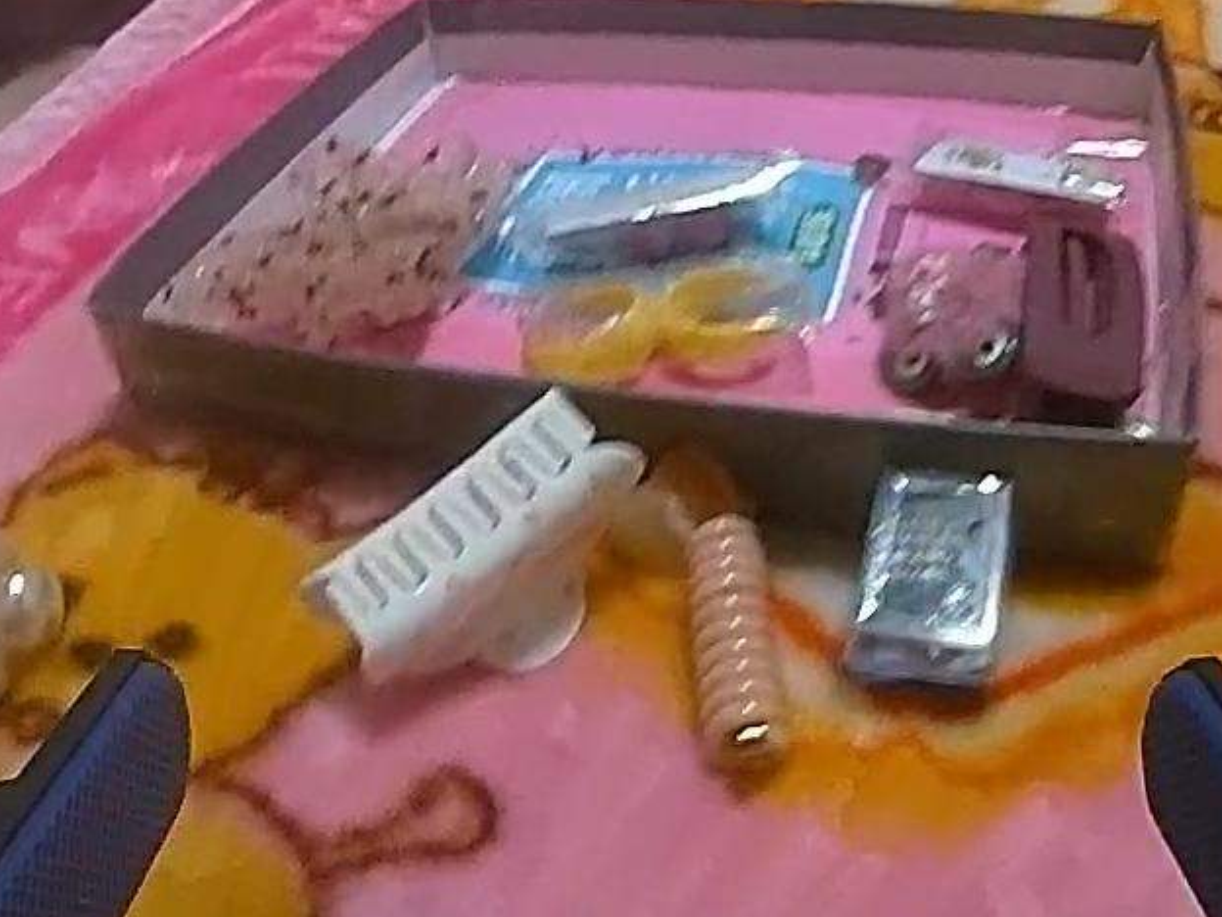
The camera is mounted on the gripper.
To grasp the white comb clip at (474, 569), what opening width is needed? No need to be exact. Somewhere near 5 centimetres.
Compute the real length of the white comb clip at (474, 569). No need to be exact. About 7 centimetres, I think.
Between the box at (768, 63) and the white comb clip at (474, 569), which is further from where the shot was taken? Probably the box.
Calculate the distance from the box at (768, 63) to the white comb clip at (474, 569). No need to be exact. I get 28 centimetres.
